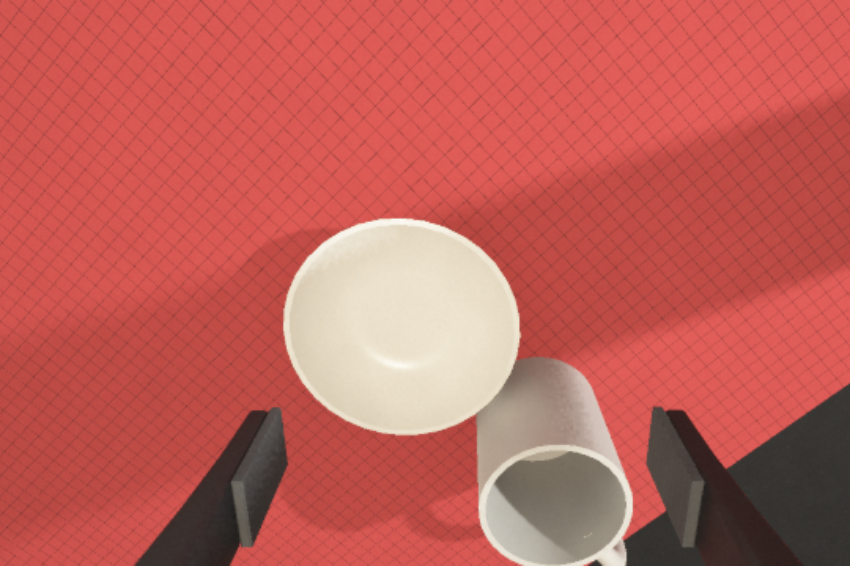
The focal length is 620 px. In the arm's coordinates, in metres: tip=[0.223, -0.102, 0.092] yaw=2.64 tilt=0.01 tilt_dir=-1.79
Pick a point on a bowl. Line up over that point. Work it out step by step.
Bowl: pixel (402, 326)
Where the gripper would land: (466, 246)
Error right in the picture ≈ -0.035 m
Error up in the picture ≈ -0.053 m
Picture right, in the arm's axes = (cos(yaw), sin(yaw)) = (cos(2.64), sin(2.64)) = (-0.877, 0.481)
Picture up, in the arm's axes = (-sin(yaw), cos(yaw)) = (-0.481, -0.877)
Move = error right * picture right + error up * picture up = -0.035 * (-0.877, 0.481) + (-0.053) * (-0.481, -0.877) = (0.056, 0.030) m
New position = tip + move = (0.223, -0.102) + (0.056, 0.030) = (0.279, -0.072) m
Length of the move = sqrt(0.056^2 + 0.030^2) = 0.064 m
Lined up already (within 0.02 m)? 0.064 >= 0.02, so no
